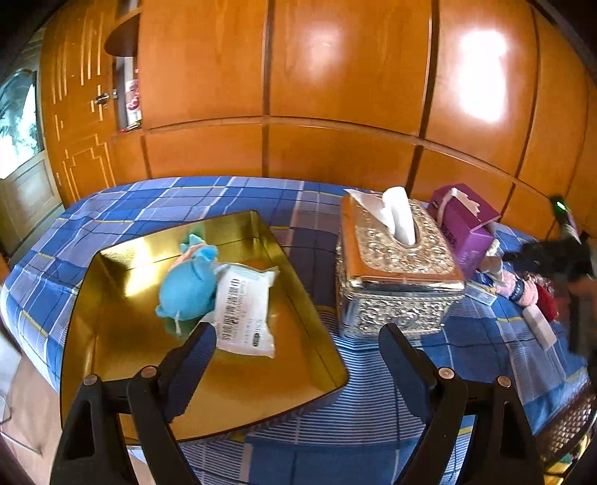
camera range to the surface at <205, 424>	6 inches.
depth order the surface at <255, 280> vs the surface at <396, 190> - farther	The surface at <255, 280>.
distance from the surface at <396, 190> to the surface at <411, 140>	16 inches.
depth at the surface at <217, 378>	8 inches.
real distance the surface at <154, 97> to the surface at <255, 280>	24 inches.
viewer distance to the surface at <411, 140>	18 inches.
est. distance the surface at <205, 424> to the surface at <125, 231>	16 inches.
the surface at <125, 231> depth value	15 inches.
